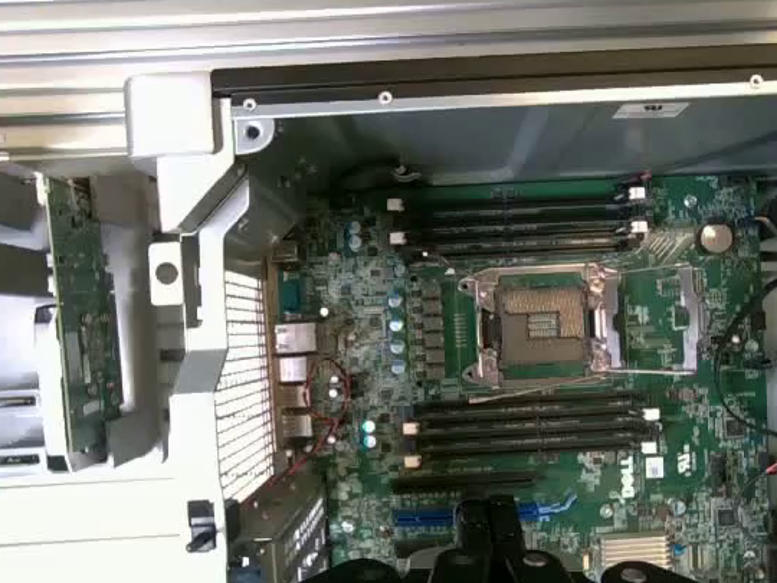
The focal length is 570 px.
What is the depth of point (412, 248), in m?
0.35
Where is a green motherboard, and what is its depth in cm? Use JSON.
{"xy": [520, 333], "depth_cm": 35.6}
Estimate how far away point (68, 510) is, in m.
0.38
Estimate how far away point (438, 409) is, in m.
0.36
